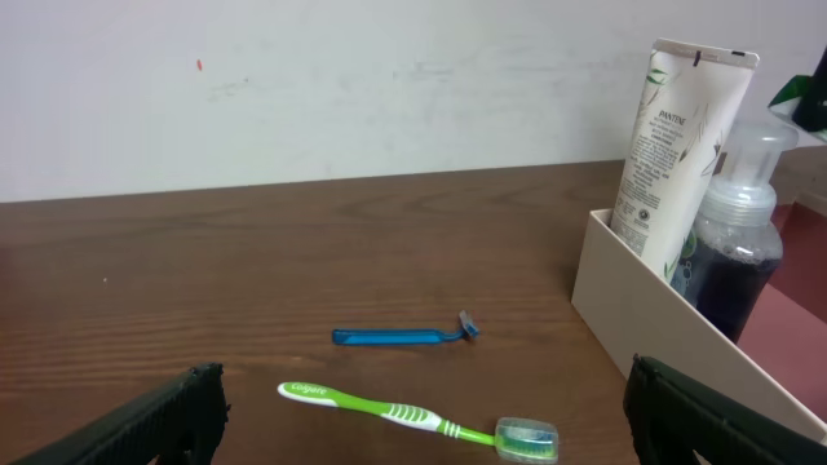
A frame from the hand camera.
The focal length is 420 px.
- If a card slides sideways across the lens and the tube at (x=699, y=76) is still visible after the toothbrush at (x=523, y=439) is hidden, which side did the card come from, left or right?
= left
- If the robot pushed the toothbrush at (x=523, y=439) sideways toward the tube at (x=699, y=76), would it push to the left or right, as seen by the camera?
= right
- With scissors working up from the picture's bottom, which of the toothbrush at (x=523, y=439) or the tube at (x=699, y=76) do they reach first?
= the toothbrush
